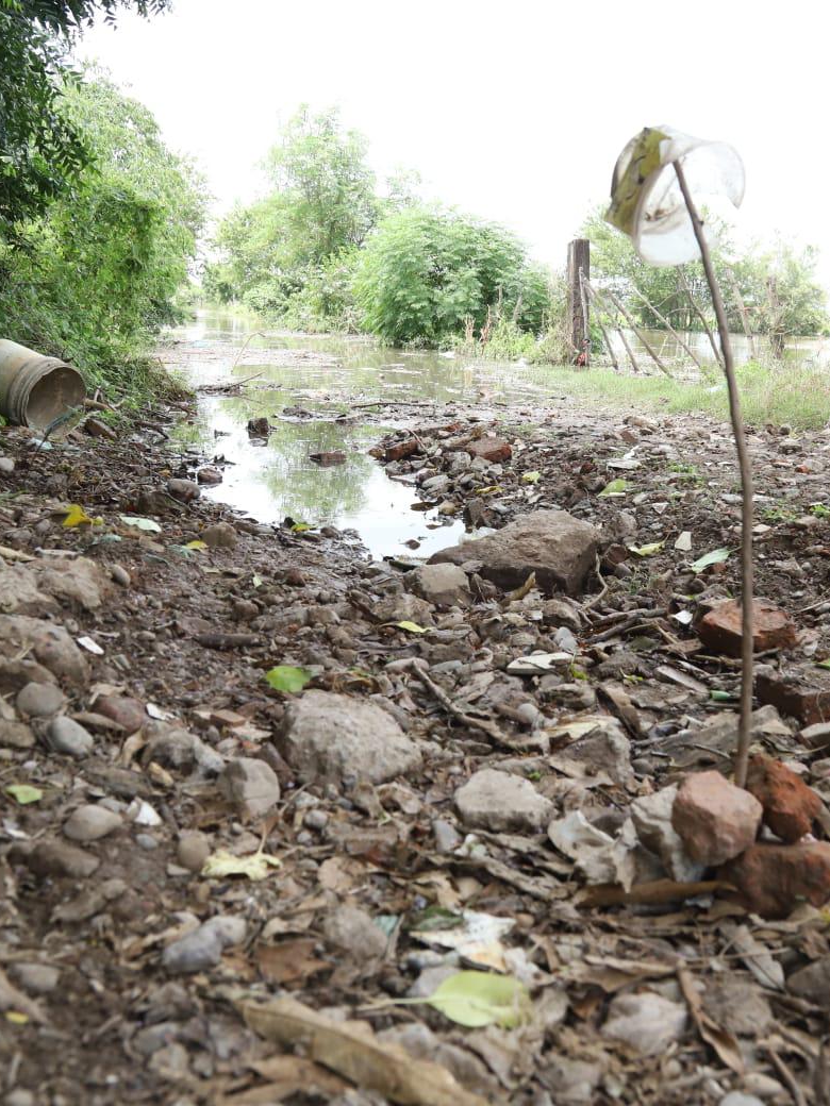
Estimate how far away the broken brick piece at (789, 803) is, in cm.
155.5
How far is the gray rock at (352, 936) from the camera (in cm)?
140.2
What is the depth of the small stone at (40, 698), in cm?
174.2
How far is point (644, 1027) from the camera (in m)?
1.298
